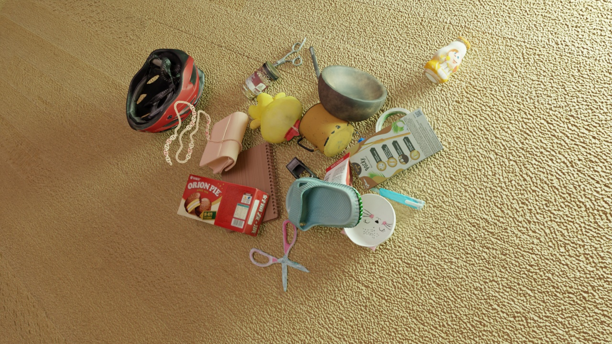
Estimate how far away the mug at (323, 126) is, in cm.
104.2
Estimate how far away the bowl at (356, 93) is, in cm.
102.3
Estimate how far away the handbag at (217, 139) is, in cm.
113.0
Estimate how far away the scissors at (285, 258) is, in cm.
105.7
